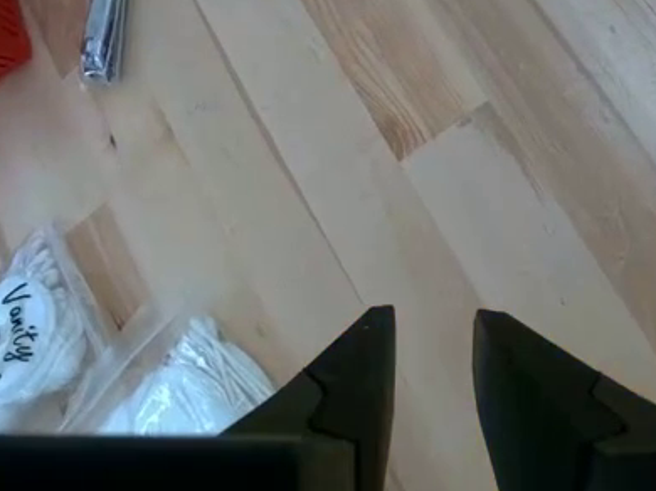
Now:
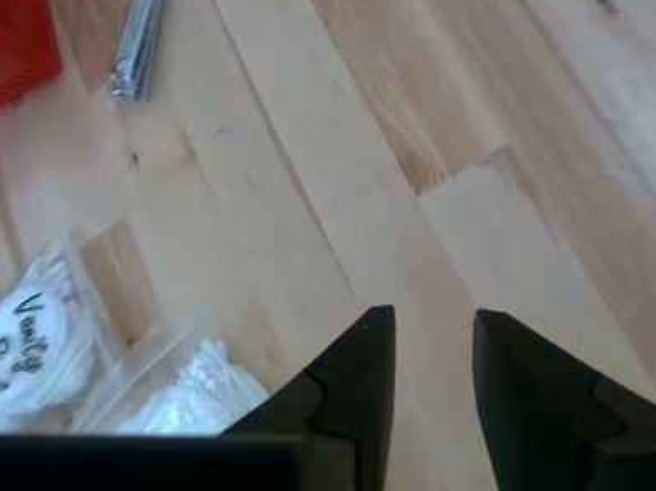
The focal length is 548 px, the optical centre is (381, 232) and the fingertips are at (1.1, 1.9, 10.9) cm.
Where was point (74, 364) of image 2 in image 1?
[65, 350]
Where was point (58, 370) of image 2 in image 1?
[49, 358]
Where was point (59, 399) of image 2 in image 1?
[53, 386]
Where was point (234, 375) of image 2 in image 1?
[225, 352]
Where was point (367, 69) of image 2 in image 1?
[341, 33]
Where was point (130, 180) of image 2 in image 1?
[109, 164]
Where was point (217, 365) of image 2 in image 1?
[208, 343]
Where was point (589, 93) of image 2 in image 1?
[568, 43]
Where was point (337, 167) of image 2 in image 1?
[316, 137]
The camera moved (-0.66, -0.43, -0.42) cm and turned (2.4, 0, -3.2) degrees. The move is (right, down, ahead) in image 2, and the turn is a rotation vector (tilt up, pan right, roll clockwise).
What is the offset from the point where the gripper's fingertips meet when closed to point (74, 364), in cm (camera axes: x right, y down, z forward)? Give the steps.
Same point in image 1: (65, 350)
Lens distortion: small
Corrected for the turn = (65, 350) rotated by (-2.4, 0, 3.2) degrees = (55, 356)
Shift in x = 55 − 74 = -19 px
Pixels from centre = 55 − 381 = -326 px
Depth = (focal length × move right − pixels from centre × move ahead) ÷ shift = (548 × (-0.66) − (-326) × (-0.42)) ÷ (-19) = (-361.68 − 136.92) ÷ (-19) = -498.6 ÷ (-19) = 26.2 cm
Right of the camera ≈ -14.8 cm
Down from the camera ≈ 6.4 cm
From the fingertips = (right, down, depth) − fingertips = (-14.8, 6.4, 26.2) − (1.1, 1.9, 10.9) = (-15.9, 4.5, 15.3) cm
If I closed now, would that point be between the fingertips? no
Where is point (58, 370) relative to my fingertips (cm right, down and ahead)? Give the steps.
Same point in image 1: (49, 358)
Lens distortion: small
Corrected for the turn = (49, 358) rotated by (-2.4, 0, 3.2) degrees = (38, 363)
Shift in x = 38 − 58 = -20 px
Pixels from centre = 38 − 381 = -343 px
Depth = (focal length × move right − pixels from centre × move ahead) ÷ shift = (548 × (-0.66) − (-343) × (-0.42)) ÷ (-20) = (-361.68 − 144.06) ÷ (-20) = -505.74 ÷ (-20) = 25.3 cm
Right of the camera ≈ -15.1 cm
Down from the camera ≈ 6.4 cm
From the fingertips = (right, down, depth) − fingertips = (-15.1, 6.4, 25.3) − (1.1, 1.9, 10.9) = (-16.2, 4.5, 14.4) cm
If I closed now, would that point be between the fingertips? no
